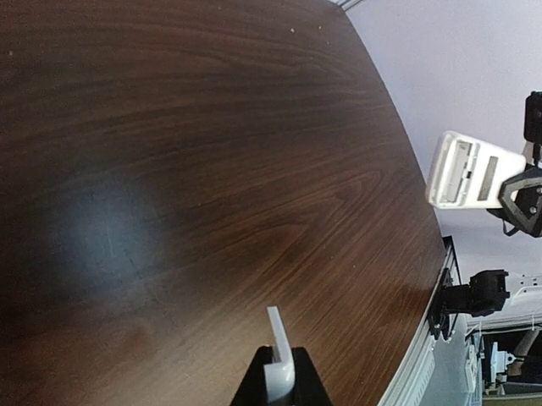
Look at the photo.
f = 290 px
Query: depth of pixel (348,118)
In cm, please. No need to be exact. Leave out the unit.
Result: 42
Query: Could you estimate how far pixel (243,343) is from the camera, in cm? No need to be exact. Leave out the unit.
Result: 21
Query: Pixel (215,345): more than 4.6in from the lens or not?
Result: yep
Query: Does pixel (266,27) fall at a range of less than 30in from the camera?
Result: yep
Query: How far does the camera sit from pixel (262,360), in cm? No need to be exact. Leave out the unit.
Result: 8
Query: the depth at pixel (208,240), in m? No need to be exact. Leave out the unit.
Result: 0.21
